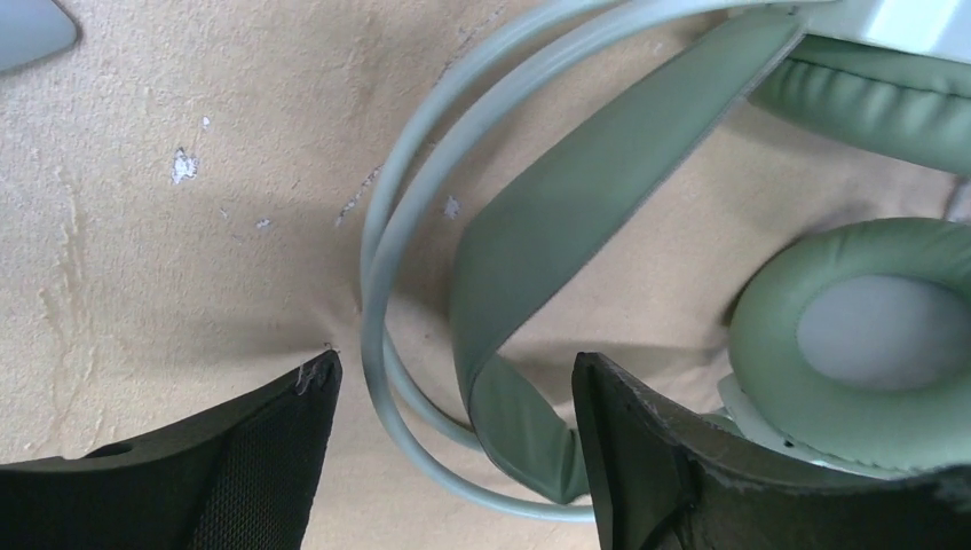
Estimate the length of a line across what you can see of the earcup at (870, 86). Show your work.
Physical span ≈ 2.3 cm
Edges: (858, 147), (878, 48)
Span in pixels = sqrt((878 - 858)^2 + (147 - 48)^2) = 101 px
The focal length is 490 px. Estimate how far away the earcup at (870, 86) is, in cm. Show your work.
Distance = focal length * physical span / span in pixels = 490 * 2.3 / 101 = 11.2 cm
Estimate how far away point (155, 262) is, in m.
0.129
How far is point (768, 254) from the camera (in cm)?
21.3
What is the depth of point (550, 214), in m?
0.114
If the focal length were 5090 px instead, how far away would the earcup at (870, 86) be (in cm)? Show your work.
Distance = focal length * physical span / span in pixels = 5090 * 2.3 / 101 = 115.9 cm
